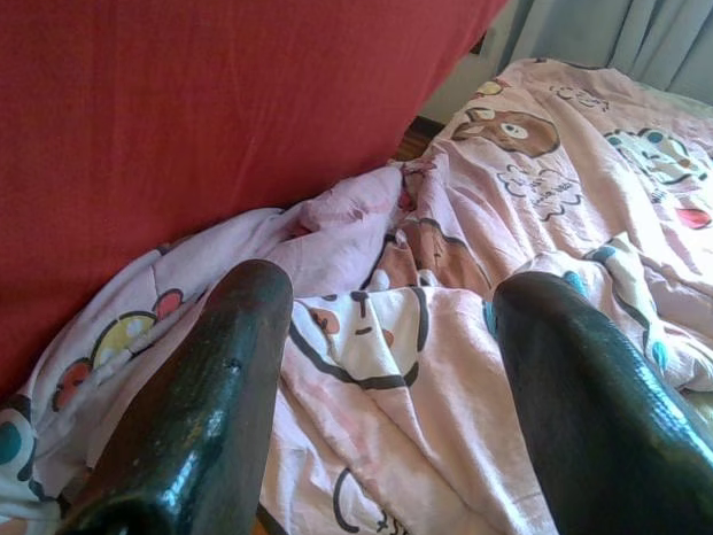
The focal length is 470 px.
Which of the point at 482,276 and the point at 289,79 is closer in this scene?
the point at 289,79

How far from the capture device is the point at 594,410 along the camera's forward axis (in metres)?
0.063

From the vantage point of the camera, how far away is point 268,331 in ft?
0.271

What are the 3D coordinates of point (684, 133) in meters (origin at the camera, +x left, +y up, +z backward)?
(-0.719, 0.293, -0.993)

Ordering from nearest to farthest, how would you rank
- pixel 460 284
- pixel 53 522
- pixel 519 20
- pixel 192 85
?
pixel 192 85, pixel 53 522, pixel 460 284, pixel 519 20

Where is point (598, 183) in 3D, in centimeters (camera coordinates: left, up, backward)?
(-40.4, 14.1, -76.1)

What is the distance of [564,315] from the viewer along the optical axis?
0.254 ft

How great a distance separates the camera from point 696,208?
772 millimetres

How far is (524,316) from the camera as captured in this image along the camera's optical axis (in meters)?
0.089

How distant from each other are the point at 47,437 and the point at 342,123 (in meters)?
0.391

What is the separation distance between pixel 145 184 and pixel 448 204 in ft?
1.357

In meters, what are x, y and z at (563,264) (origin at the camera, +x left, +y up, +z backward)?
(-0.208, 0.003, -0.462)

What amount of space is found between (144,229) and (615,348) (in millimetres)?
391

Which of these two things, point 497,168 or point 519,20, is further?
point 519,20

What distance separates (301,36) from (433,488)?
0.351m

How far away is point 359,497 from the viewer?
13.36 inches

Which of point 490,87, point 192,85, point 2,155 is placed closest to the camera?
point 2,155

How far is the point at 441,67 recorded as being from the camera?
601 millimetres

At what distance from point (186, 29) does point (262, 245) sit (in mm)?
255

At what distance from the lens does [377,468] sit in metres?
0.350

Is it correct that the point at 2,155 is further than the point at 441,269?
No

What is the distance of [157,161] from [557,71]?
1.095 metres

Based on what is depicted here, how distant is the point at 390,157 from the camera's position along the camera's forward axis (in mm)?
722
